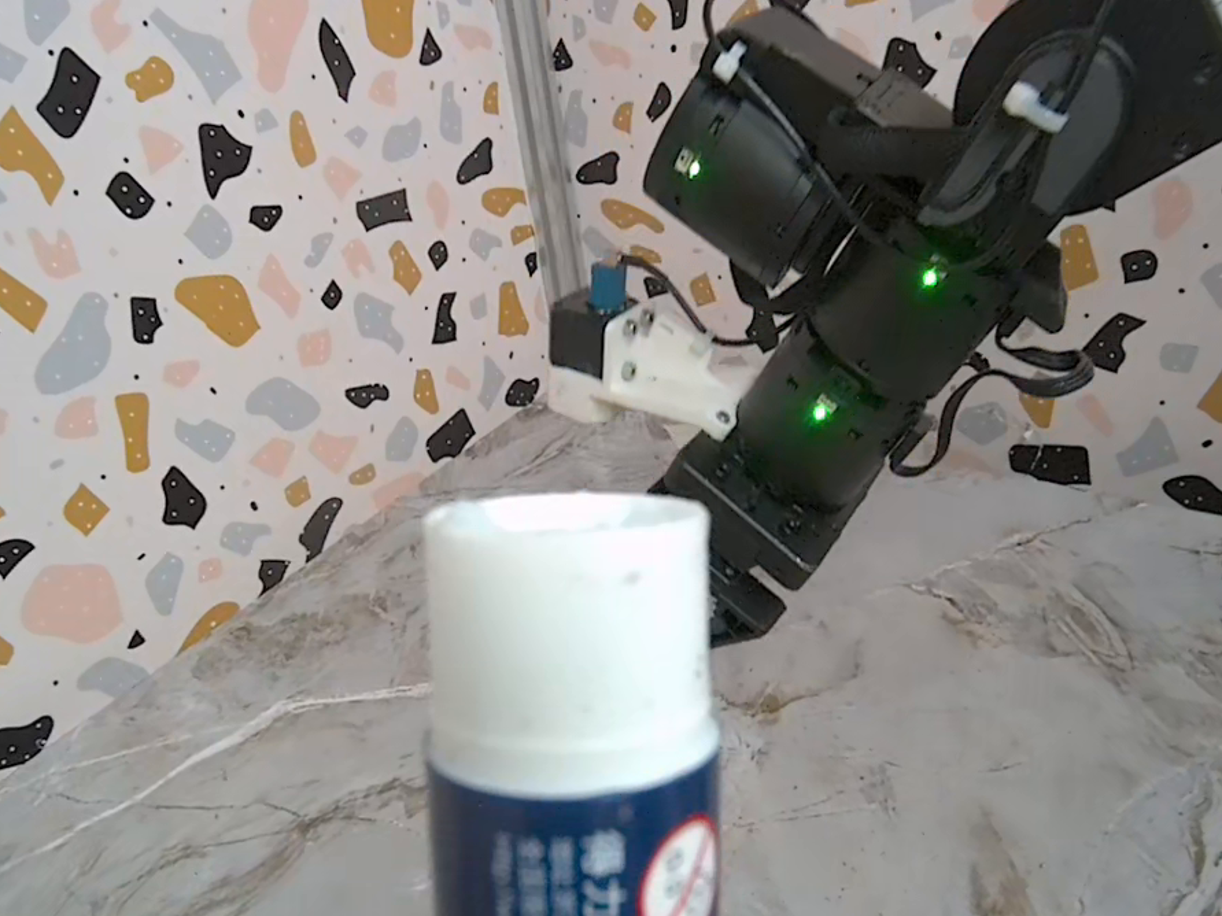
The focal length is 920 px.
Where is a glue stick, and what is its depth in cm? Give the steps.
Pixel: (569, 594)
Edges: (435, 898), (716, 895)
Apparent span = √((716 - 435)² + (898 - 895)²) = 281 px
Real span ≈ 2.0 cm
Depth = focal length × real span / apparent span = 920 × 2.0 / 281 = 6.5 cm
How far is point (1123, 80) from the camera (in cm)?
23.2
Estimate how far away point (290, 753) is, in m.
0.533
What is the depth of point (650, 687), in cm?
6.3
